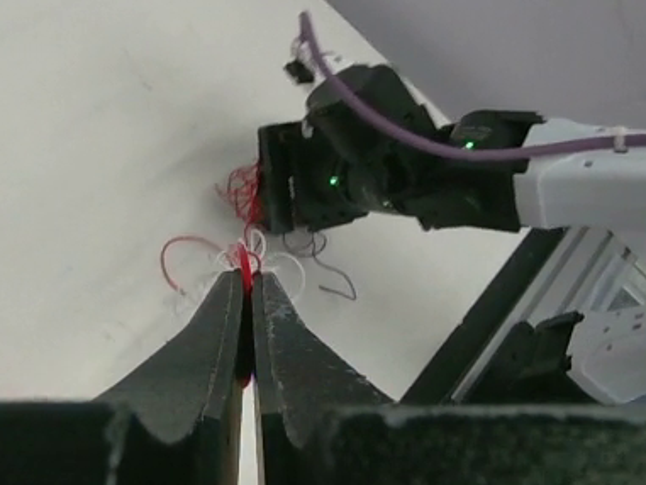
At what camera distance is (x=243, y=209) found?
0.681 meters

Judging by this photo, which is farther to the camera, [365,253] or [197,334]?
[365,253]

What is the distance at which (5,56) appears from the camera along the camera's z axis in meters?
0.640

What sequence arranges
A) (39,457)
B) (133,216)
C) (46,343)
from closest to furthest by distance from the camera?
(39,457) → (46,343) → (133,216)

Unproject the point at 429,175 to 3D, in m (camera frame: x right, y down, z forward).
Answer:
(0.075, -0.048, 0.484)

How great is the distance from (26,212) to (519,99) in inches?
23.49

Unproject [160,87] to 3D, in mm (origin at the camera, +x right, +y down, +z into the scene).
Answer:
(-177, -168, 701)

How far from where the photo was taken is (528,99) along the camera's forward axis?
840mm

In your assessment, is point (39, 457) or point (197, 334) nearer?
point (39, 457)

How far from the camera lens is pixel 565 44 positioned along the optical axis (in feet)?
2.527

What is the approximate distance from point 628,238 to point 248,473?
0.877 m

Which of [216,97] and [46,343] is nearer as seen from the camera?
[46,343]

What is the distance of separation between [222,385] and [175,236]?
570 mm

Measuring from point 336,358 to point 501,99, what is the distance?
82.1cm

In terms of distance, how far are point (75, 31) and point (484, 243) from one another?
0.518 meters

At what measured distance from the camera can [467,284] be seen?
0.760 meters

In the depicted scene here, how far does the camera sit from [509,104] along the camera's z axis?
857mm

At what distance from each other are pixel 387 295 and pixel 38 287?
348mm

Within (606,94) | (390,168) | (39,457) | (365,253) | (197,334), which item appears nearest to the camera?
(39,457)

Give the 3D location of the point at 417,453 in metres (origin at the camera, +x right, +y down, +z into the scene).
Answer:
(0.004, 0.010, 0.033)

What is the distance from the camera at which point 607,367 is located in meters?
0.552

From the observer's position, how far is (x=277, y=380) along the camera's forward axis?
3.38 inches

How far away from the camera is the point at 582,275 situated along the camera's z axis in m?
0.834
